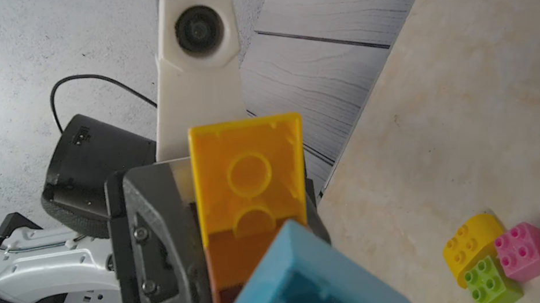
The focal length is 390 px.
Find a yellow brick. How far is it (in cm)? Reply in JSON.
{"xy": [473, 242], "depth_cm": 34.7}
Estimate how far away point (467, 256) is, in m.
0.351
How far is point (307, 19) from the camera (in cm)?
78.0
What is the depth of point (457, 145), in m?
0.434
